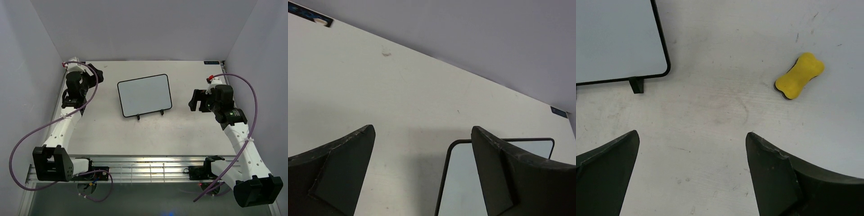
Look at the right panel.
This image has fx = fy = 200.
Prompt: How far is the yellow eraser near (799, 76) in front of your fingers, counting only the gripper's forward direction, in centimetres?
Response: 15.5 centimetres

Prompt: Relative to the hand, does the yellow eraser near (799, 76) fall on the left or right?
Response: Right

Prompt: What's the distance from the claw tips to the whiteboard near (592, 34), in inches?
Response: 10.5 inches

